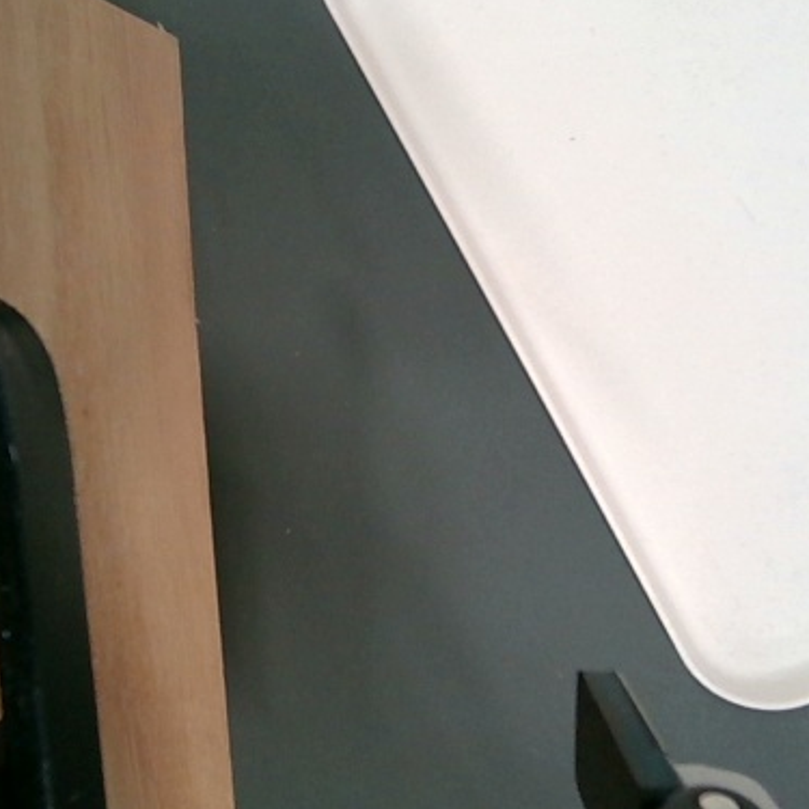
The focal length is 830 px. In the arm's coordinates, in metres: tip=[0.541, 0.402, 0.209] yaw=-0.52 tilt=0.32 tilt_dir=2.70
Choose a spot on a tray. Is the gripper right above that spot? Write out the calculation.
Tray: at (725, 132)
Where the gripper would land: (517, 446)
Offset right in the picture ≈ 0.081 m
Offset up in the picture ≈ 0.128 m
Picture right, in the arm's axes = (cos(yaw), sin(yaw)) = (cos(-0.52), sin(-0.52)) = (0.868, -0.497)
Picture up, in the arm's axes = (-sin(yaw), cos(yaw)) = (0.497, 0.868)
Move = offset right × picture right + offset up × picture up = 0.081 × (0.868, -0.497) + 0.128 × (0.497, 0.868) = (0.134, 0.071) m
Target = tip + move = (0.541, 0.402) + (0.134, 0.071) = (0.675, 0.473) m
Length of the move = √(0.134² + 0.071²) = 0.152 m
Lined up (within 0.02 m)? 0.152 ≥ 0.02, so no
